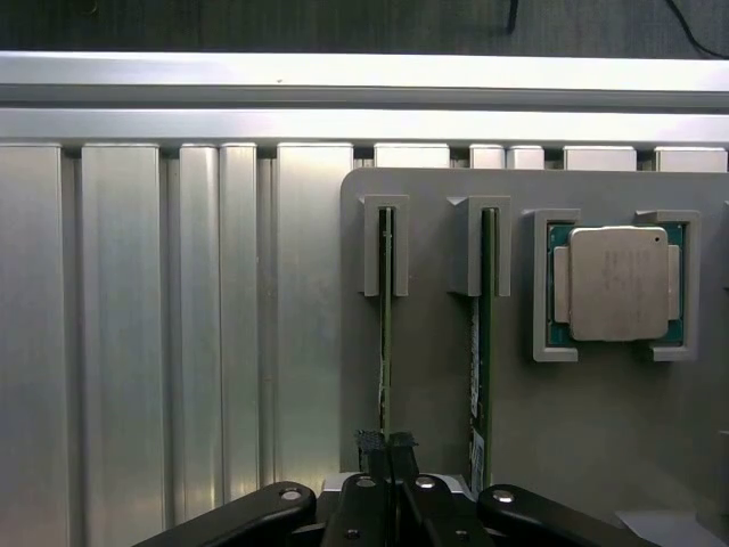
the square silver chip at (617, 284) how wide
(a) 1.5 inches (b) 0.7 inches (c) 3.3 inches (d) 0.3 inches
(a) 1.5 inches
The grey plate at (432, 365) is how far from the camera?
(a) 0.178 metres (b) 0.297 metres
(a) 0.178 metres
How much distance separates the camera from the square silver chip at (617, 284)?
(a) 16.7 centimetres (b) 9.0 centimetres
(a) 16.7 centimetres
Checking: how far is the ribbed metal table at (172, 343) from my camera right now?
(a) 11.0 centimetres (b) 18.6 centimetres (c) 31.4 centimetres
(b) 18.6 centimetres
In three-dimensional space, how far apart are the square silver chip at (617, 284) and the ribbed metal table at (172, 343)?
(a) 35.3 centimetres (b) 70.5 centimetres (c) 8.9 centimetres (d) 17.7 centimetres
(d) 17.7 centimetres
